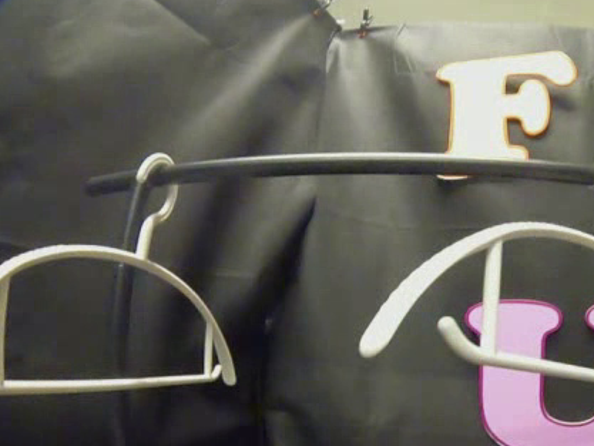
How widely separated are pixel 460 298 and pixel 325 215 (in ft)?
0.938

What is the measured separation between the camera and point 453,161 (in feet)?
0.992

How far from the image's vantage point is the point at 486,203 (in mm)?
699

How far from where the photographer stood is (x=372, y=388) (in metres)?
0.636

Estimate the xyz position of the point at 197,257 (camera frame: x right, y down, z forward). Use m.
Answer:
(-0.138, 0.043, 0.616)

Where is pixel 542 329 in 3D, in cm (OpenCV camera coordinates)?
(35.8, 17.7, 58.0)

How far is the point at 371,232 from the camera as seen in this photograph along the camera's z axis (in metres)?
0.754

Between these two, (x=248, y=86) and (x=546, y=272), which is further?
(x=248, y=86)

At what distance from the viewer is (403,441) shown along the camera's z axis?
0.583 meters

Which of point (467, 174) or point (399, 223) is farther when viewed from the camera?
point (399, 223)

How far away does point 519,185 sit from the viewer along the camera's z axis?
687 mm

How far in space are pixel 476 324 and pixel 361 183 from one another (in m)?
0.345

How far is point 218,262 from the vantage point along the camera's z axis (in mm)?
648

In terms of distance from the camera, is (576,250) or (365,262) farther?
(365,262)

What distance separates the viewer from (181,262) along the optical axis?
59.1 centimetres

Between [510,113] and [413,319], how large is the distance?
45.3 cm

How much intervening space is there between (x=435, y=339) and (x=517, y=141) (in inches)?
16.24
